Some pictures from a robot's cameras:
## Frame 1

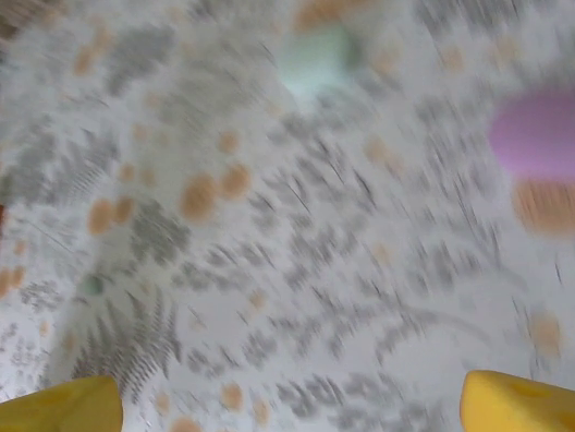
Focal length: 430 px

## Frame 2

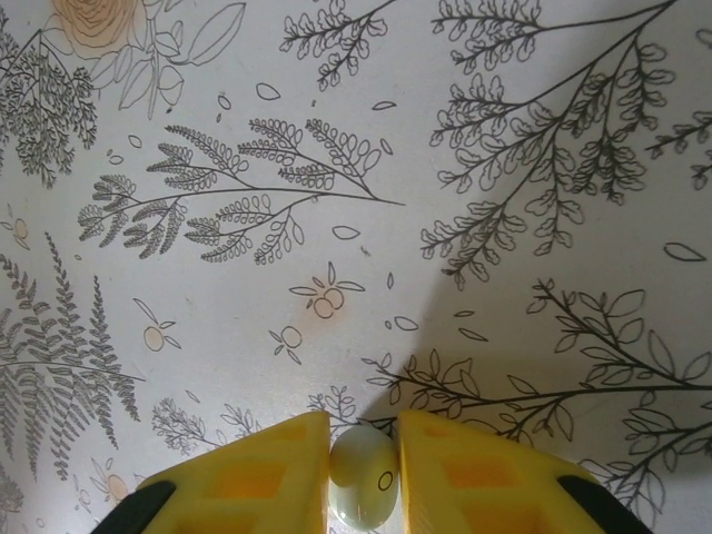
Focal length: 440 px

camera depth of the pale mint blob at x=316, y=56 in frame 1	29.1 centimeters.
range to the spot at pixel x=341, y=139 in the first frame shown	29.4 centimeters.
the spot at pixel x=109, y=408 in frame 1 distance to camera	8.8 centimeters.
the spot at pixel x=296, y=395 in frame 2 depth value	11.0 centimeters.
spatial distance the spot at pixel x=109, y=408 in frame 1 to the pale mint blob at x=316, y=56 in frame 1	25.8 centimeters.
